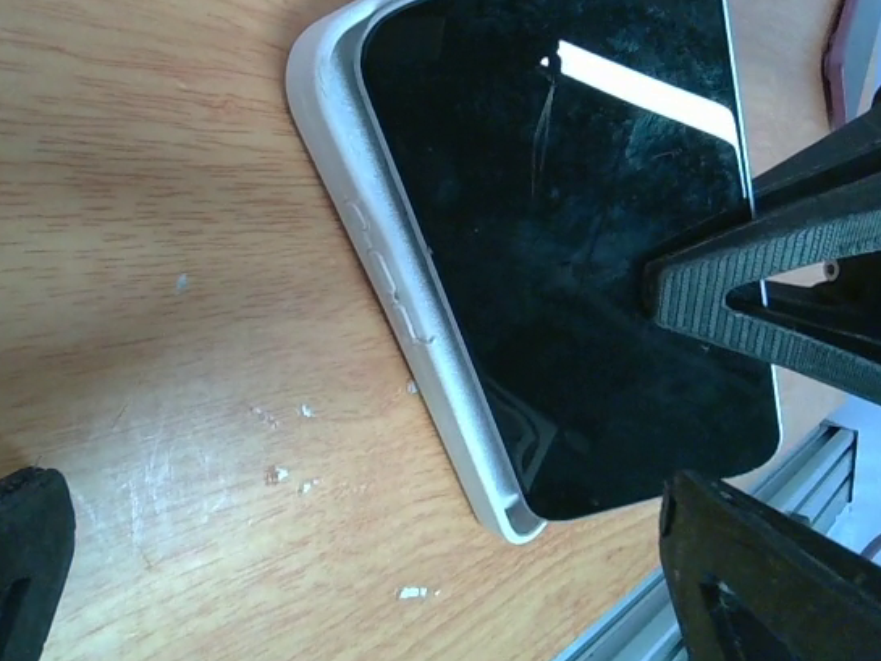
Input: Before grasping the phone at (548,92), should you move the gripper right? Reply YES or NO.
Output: YES
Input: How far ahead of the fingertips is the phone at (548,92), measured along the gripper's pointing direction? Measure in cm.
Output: around 5.8 centimetres
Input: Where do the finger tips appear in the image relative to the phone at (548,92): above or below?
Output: below
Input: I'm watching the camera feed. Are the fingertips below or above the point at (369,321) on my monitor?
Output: below
